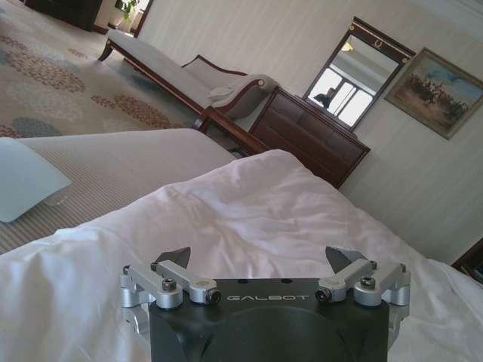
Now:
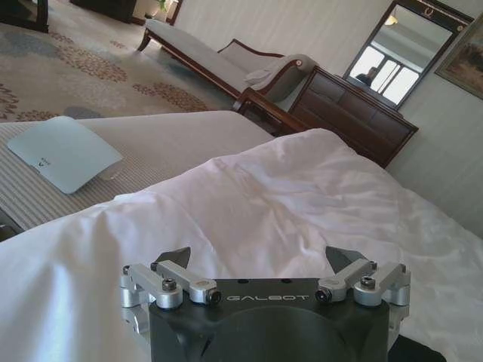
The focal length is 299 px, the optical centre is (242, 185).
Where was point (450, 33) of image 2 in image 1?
[396, 64]
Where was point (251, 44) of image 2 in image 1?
[216, 61]
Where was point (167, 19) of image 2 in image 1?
[132, 30]
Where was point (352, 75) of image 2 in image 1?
[311, 96]
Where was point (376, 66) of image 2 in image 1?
[335, 88]
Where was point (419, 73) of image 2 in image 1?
[372, 97]
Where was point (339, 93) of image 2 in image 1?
[299, 112]
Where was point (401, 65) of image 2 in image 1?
[357, 88]
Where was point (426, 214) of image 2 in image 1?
[373, 234]
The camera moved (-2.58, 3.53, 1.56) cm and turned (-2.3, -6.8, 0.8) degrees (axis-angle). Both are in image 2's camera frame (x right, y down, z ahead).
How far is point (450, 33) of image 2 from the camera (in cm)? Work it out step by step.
Match in image 1: (396, 64)
Lens distortion: small
Corrected for the turn = (396, 64) rotated by (2.3, 6.8, -0.8) degrees = (445, 38)
Disparity in x = 445 - 450 = -5 px, too small to triangulate
Depth by eye: about 278.5 cm
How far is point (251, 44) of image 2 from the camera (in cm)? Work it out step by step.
Match in image 1: (216, 61)
Lens distortion: small
Corrected for the turn = (216, 61) rotated by (2.3, 6.8, -0.8) degrees = (250, 47)
Disparity in y = 47 - 44 = 3 px, too small to triangulate
Depth by eye: about 357.6 cm
